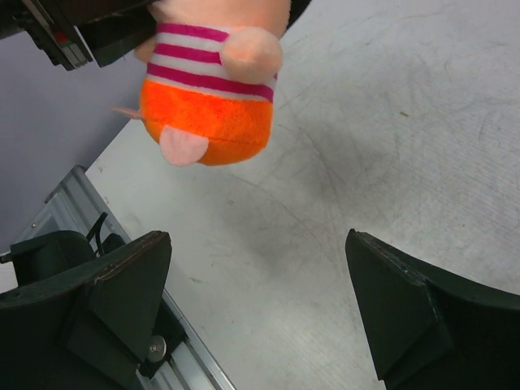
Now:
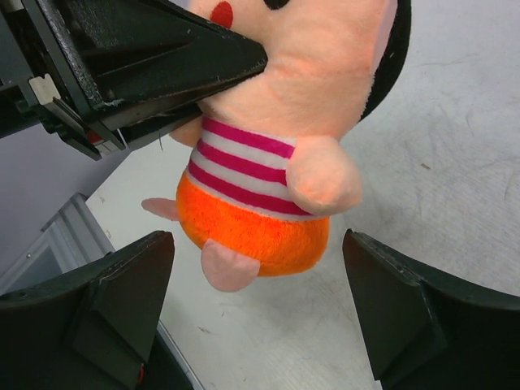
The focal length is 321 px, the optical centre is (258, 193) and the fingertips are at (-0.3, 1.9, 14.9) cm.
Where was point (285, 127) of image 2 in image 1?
[220, 18]
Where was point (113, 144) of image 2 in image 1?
[79, 50]
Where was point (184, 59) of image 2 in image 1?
out of view
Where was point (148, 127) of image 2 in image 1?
[110, 38]
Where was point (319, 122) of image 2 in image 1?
[250, 13]
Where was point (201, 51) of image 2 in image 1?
out of view
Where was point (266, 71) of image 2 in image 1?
out of view
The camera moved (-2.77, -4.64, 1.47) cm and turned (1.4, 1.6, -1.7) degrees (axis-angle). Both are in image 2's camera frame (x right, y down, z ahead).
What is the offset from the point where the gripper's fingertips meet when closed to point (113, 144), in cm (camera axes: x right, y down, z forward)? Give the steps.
Same point in image 1: (79, 50)
Lens distortion: small
Without the rotation = (79, 50) rotated by (-1.4, -1.6, 1.7) degrees = (73, 52)
Disparity in y = 52 - 144 = -92 px
Pixels from centre = 52 - 193 = -141 px
Depth = (focal length × move down - pixels from centre × move ahead) / disparity = (321 × (-4.64) - (-141) × 1.47) / (-92) = (-1489.44 - (-207.27)) / (-92) = -1282.17 / (-92) = 13.9 cm
Right of the camera = (x - centre x) × depth / focal length = (113 - 258) × 13.9 / 321 = -6.3 cm
Down from the camera = (y - centre y) × depth / focal length = (144 - 193) × 13.9 / 321 = -2.1 cm
Offset = (right, down, depth) - fingertips = (-6.3, -2.1, 13.9) - (-0.3, 1.9, 14.9) = (-6.0, -4.0, -1.0) cm
Between the fingers? no
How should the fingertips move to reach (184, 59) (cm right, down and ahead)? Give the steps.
Same point in image 1: out of view, so can't triangulate
Depth by eye ≈ 13.5 cm
Right of the camera = (x - centre x) × depth / focal length = (184 - 258) × 13.5 / 321 = -3.1 cm
Down from the camera = (y - centre y) × depth / focal length = (59 - 193) × 13.5 / 321 = -5.6 cm
Offset = (right, down, depth) - fingertips = (-3.1, -5.6, 13.5) - (-0.3, 1.9, 14.9) = (-2.8, -7.5, -1.4) cm
Between the fingers? no
